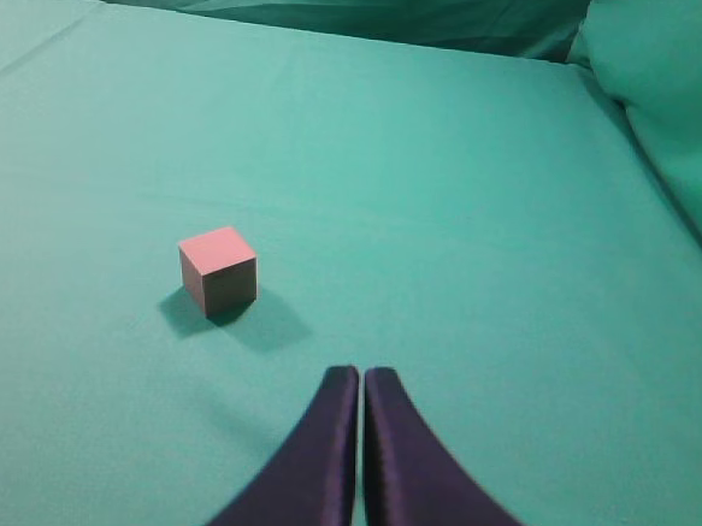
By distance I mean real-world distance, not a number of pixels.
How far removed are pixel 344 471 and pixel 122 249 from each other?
0.293 metres

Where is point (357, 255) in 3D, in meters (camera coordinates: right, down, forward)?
(0.004, -0.004, 0.349)

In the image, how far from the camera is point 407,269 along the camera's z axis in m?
0.343

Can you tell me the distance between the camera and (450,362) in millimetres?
290

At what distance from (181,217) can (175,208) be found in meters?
0.010

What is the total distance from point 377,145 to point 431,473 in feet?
1.283

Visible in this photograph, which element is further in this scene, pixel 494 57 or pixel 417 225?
pixel 494 57

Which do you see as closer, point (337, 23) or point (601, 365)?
point (601, 365)

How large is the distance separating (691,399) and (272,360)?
19.8cm

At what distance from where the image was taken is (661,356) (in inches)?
11.79

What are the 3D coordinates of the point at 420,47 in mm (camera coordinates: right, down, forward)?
(74, -230, 619)

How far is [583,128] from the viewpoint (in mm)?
493

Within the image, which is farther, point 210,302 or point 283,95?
point 283,95

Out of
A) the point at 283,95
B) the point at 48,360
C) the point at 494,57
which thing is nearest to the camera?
the point at 48,360

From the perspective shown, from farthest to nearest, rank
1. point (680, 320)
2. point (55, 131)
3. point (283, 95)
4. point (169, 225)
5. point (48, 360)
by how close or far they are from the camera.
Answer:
point (283, 95) > point (55, 131) > point (169, 225) > point (680, 320) > point (48, 360)

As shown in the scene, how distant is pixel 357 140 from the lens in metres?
0.457

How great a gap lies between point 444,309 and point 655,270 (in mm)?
137

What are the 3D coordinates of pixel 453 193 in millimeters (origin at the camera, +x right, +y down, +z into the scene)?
(71, -48, 406)

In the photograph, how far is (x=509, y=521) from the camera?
2.73 inches

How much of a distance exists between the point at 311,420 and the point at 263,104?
438 mm

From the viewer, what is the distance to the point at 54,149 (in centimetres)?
42.1

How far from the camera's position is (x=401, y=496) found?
74 millimetres

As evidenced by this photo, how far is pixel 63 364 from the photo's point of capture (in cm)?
27.9
